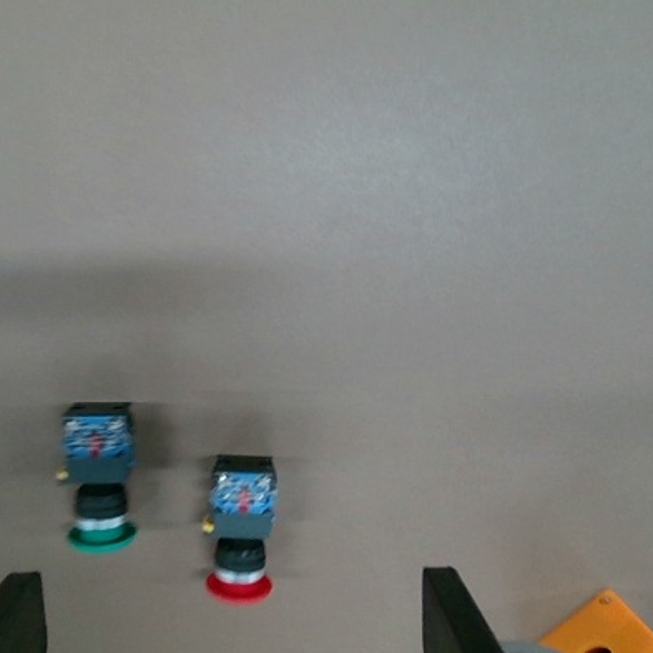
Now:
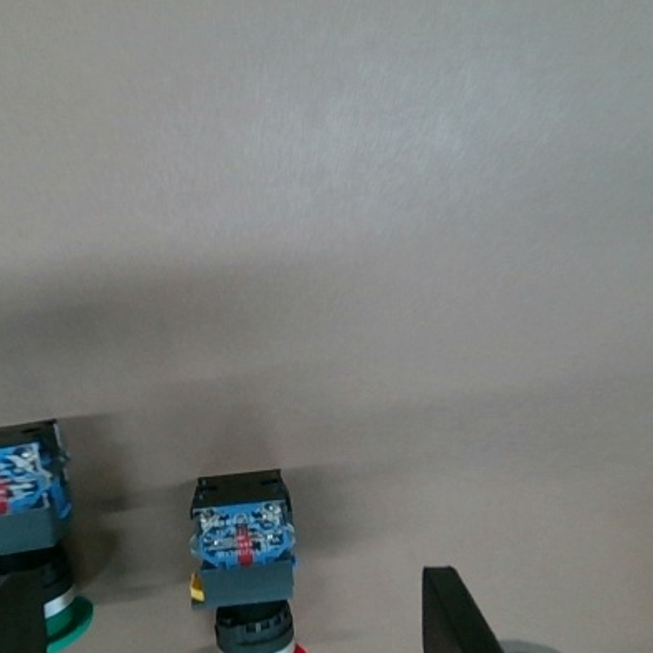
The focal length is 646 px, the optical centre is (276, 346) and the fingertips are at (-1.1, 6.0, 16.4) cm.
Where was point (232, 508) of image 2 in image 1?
[239, 475]
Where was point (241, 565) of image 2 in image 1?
[240, 513]
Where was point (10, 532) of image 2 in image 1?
[97, 470]
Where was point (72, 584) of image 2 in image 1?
[126, 511]
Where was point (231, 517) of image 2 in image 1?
[238, 481]
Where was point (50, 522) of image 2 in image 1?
[123, 468]
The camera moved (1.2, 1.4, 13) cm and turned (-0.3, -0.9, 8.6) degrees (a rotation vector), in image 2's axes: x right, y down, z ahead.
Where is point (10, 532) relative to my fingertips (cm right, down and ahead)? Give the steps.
Same point in image 1: (97, 470)
Lens distortion: small
With the camera's turn undone = (97, 470) rotated by (0.3, 0.9, -8.6) degrees = (128, 490)
Parallax in x = 128 - 10 = 118 px
Pixels from centre = 128 - 276 = -148 px
Depth = (focal length × move right - pixels from centre × move ahead) / parallax = (646 × 1.2 - (-148) × 13) / 118 = (775.2 - (-1924)) / 118 = 2699.2 / 118 = 22.9 cm
Right of the camera = (x - centre x) × depth / focal length = (10 - 276) × 22.9 / 646 = -9.4 cm
Down from the camera = (y - centre y) × depth / focal length = (532 - 346) × 22.9 / 646 = 6.6 cm
From the fingertips = (right, down, depth) - fingertips = (-9.4, 6.6, 22.9) - (-1.1, 6.0, 16.4) = (-8.3, 0.6, 6.5) cm
If I closed now, would that point be between the fingertips? no
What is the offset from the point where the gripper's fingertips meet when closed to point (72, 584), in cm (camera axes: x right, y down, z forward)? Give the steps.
Same point in image 1: (126, 511)
Lens distortion: small
With the camera's turn undone = (126, 511) rotated by (0.3, 0.9, -8.6) degrees = (163, 527)
Parallax in x = 163 - 72 = 91 px
Pixels from centre = 163 - 276 = -113 px
Depth = (focal length × move right - pixels from centre × move ahead) / parallax = (646 × 1.2 - (-113) × 13) / 91 = (775.2 - (-1469)) / 91 = 2244.2 / 91 = 24.7 cm
Right of the camera = (x - centre x) × depth / focal length = (72 - 276) × 24.7 / 646 = -7.8 cm
Down from the camera = (y - centre y) × depth / focal length = (584 - 346) × 24.7 / 646 = 9.1 cm
From the fingertips = (right, down, depth) - fingertips = (-7.8, 9.1, 24.7) - (-1.1, 6.0, 16.4) = (-6.7, 3.1, 8.3) cm
If I closed now, would that point be between the fingertips? no
